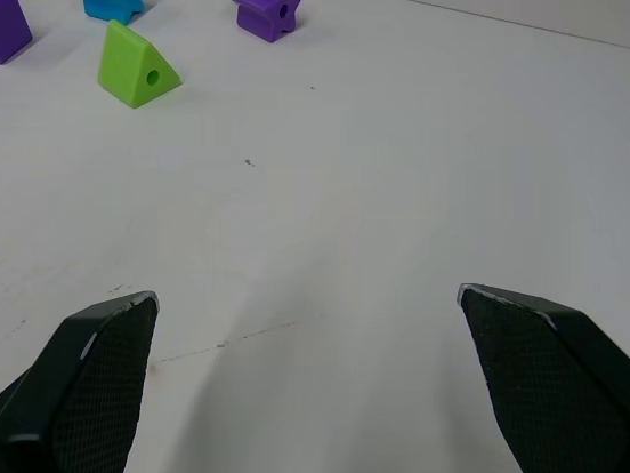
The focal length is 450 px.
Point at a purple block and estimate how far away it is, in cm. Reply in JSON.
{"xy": [265, 17], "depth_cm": 25.2}
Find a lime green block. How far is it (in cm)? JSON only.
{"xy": [136, 73], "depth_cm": 20.8}
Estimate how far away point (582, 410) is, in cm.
6.4
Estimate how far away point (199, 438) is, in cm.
12.8
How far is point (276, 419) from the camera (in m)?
0.132
